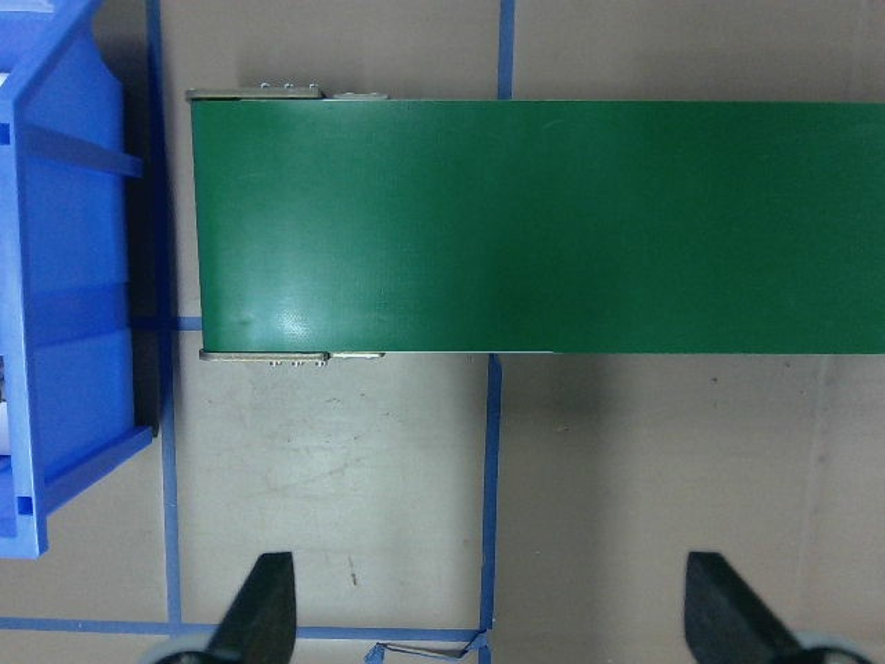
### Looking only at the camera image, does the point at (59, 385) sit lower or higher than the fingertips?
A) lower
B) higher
B) higher

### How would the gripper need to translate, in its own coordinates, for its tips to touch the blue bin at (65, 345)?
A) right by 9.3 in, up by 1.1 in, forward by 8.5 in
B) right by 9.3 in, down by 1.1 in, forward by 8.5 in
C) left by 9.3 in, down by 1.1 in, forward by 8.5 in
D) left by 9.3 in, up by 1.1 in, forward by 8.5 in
D) left by 9.3 in, up by 1.1 in, forward by 8.5 in

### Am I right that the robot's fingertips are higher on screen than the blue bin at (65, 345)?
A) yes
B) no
B) no

